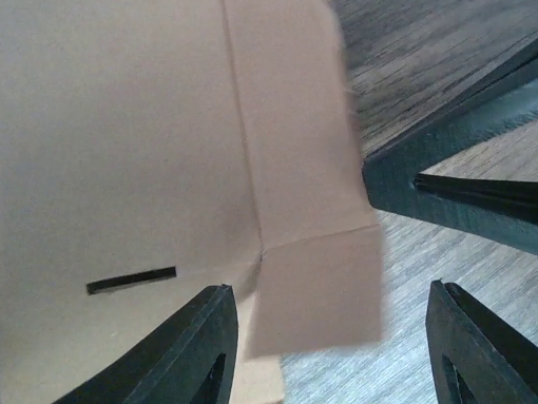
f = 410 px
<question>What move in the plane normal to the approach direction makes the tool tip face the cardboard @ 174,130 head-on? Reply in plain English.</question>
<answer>To aim the arm at the cardboard @ 174,130, jog it 6.9 cm to the left and 0.6 cm up.</answer>
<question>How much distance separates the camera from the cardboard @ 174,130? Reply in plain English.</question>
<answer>The distance from the camera to the cardboard @ 174,130 is 18.2 cm.</answer>
